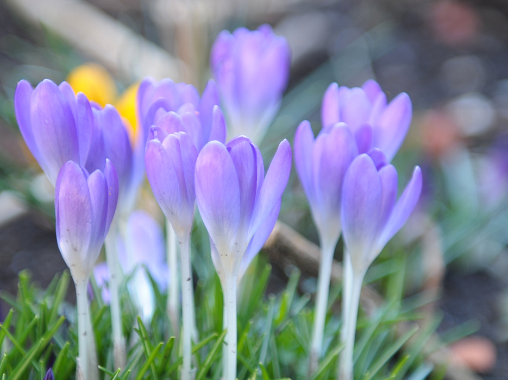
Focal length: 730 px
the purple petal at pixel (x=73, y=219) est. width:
0.01 m.
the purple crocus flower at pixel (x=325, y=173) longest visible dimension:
0.04 m.
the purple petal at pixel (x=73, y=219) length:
0.03 m.
